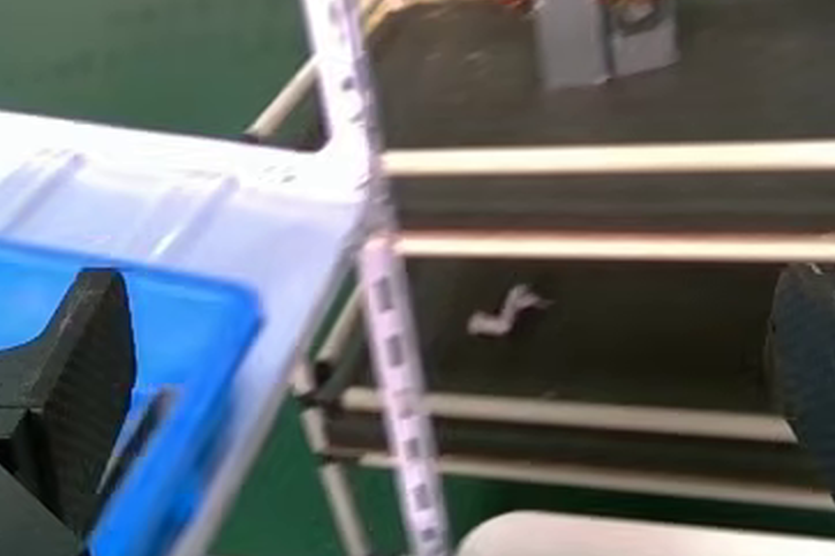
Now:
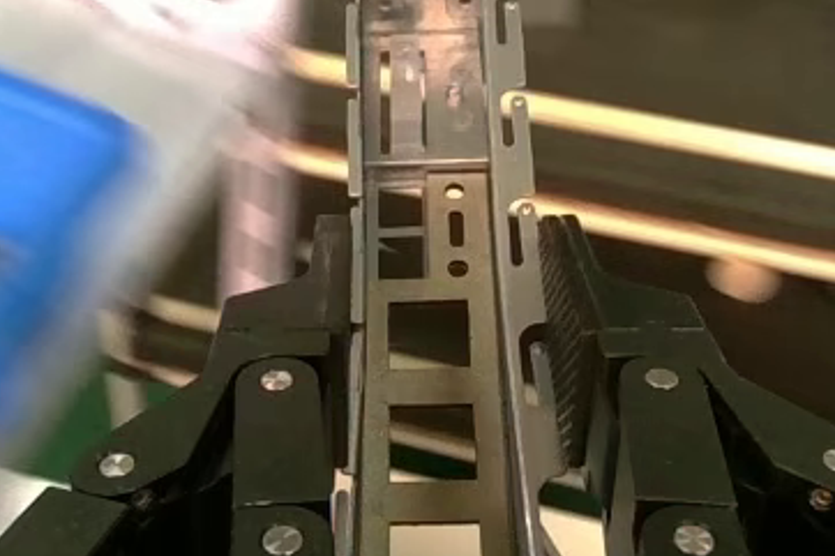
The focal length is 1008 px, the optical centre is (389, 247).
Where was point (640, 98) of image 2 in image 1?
[746, 122]
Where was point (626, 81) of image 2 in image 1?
[732, 109]
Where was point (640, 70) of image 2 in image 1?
[744, 94]
